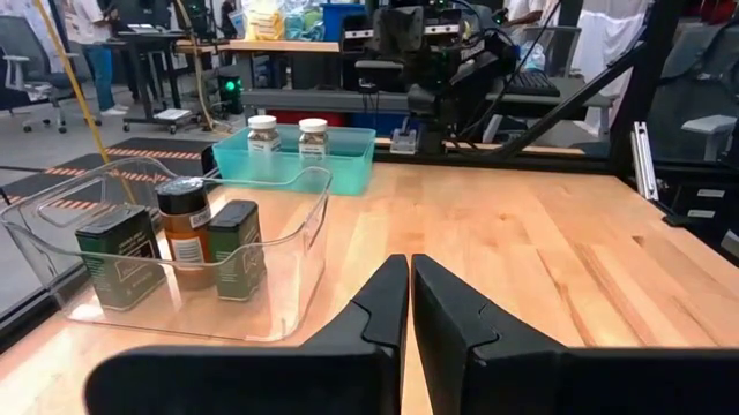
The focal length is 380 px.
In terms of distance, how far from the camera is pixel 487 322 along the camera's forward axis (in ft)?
0.215

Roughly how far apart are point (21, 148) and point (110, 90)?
1.064 m

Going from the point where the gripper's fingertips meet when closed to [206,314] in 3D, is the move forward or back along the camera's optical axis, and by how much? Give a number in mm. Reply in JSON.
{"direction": "forward", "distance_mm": 216}

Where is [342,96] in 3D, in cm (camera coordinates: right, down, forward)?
(-18.7, -71.1, 231.0)

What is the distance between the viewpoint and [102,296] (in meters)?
0.330

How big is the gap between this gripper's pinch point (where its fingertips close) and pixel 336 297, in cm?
28.6

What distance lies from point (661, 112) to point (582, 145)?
4.581 feet

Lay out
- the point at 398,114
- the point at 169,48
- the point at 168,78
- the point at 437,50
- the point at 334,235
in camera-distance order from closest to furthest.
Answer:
the point at 334,235 < the point at 437,50 < the point at 398,114 < the point at 169,48 < the point at 168,78

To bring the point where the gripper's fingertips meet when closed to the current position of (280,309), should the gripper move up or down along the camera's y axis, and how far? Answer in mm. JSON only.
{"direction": "down", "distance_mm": 66}

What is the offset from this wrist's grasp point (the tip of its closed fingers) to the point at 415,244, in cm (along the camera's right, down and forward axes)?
(4.4, 2.4, 36.9)

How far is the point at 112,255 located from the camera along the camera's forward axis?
0.303 meters

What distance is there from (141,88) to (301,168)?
4.251 meters

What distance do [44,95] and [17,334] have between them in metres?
5.288

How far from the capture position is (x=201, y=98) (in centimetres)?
441.9

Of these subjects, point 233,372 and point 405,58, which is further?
point 405,58

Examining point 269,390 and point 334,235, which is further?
point 334,235

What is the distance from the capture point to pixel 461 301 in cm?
7.4

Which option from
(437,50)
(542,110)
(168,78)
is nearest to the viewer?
(437,50)

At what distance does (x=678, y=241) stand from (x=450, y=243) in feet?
1.024

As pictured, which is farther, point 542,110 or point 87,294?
point 542,110

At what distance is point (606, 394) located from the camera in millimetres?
35

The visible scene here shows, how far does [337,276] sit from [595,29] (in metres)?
5.185

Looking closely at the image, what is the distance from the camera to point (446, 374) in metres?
0.074

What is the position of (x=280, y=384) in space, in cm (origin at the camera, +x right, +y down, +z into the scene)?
(-0.9, 1.7, 3.5)

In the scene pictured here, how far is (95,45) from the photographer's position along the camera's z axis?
3.772m

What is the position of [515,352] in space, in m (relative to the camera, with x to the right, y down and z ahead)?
(0.021, 0.021, 0.056)

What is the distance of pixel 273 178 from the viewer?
0.617 metres
